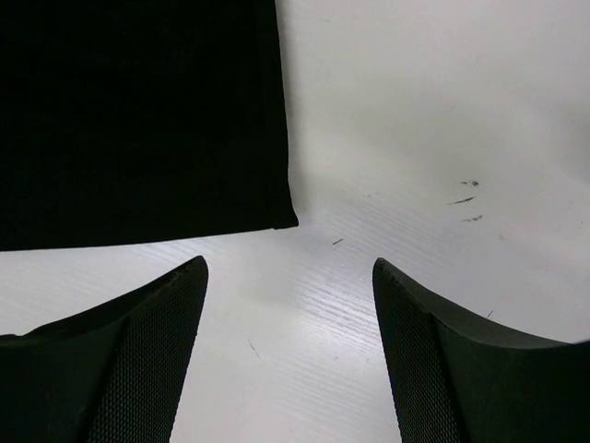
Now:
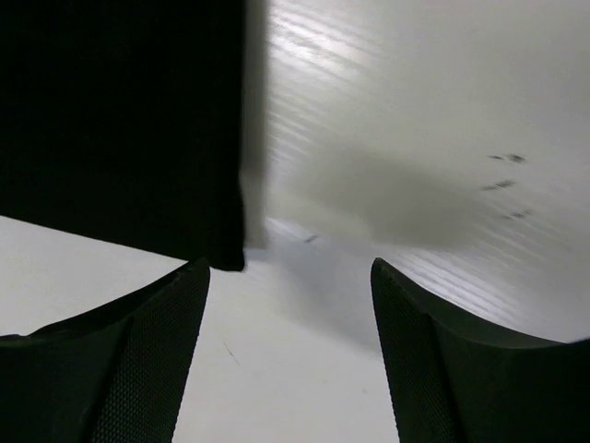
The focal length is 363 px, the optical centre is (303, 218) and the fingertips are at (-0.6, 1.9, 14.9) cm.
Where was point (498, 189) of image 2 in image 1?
[463, 203]
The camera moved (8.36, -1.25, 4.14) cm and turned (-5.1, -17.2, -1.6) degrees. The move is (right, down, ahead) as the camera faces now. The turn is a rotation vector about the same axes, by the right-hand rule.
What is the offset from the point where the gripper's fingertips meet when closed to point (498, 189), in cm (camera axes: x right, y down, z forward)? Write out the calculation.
In image 1: (463, 203)
Lens distortion: small
Corrected for the turn = (463, 203) rotated by (5.1, 17.2, 1.6) degrees = (622, 171)
Shift in x = 622 − 498 = 124 px
Pixels from centre = 622 − 303 = 319 px
Depth = (focal length × move right − pixels from centre × move ahead) / shift = (363 × 8.36 − 319 × 4.14) / 124 = (3034.68 − 1320.66) / 124 = 1714.02 / 124 = 13.8 cm
Right of the camera = (x − centre x) × depth / focal length = (498 − 303) × 13.8 / 363 = 7.4 cm
Down from the camera = (y − centre y) × depth / focal length = (189 − 218) × 13.8 / 363 = -1.1 cm
Offset = (right, down, depth) − fingertips = (7.4, -1.1, 13.8) − (-0.6, 1.9, 14.9) = (8.0, -3.0, -1.1) cm
Between the fingers? no
